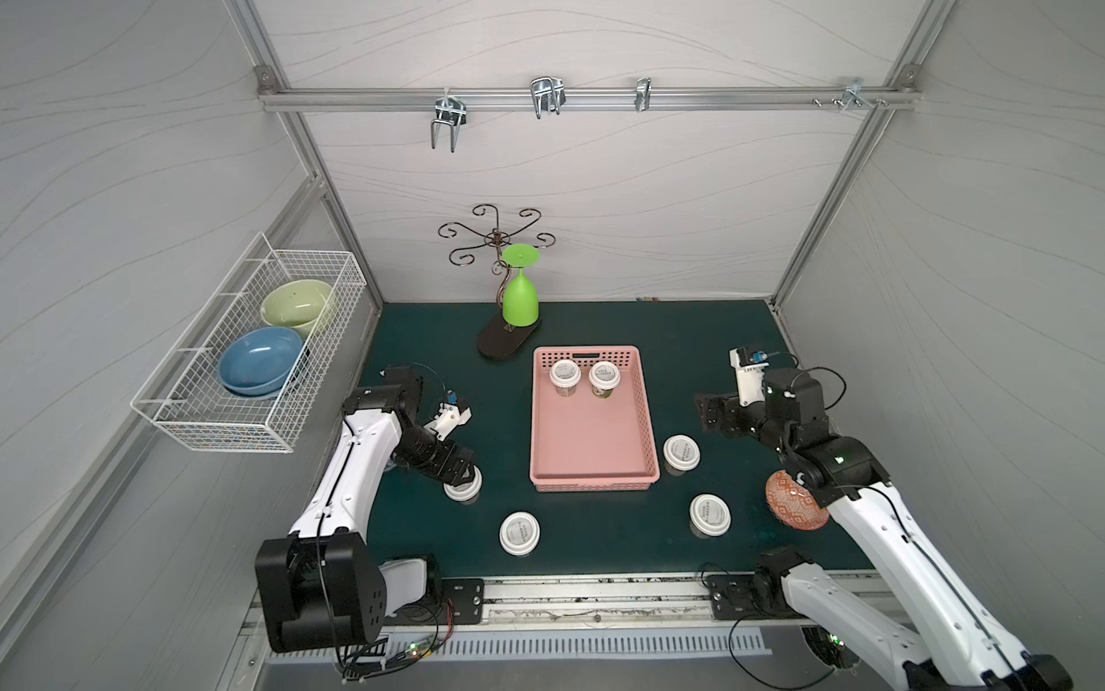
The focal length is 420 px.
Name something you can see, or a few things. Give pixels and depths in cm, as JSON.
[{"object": "yogurt cup", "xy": [604, 375], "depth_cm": 99.7}, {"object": "yogurt cup", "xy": [566, 374], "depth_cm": 99.2}, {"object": "green upturned goblet", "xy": [521, 312], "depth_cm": 93.1}, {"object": "yogurt cup", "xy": [519, 534], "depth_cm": 76.5}]
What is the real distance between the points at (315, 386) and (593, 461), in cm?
55.5
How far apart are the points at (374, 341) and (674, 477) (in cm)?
83.9
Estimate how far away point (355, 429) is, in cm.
52.9
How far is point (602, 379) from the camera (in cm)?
97.9
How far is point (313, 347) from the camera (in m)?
0.655
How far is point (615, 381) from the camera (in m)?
0.974
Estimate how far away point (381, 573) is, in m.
0.457
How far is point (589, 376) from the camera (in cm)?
98.7
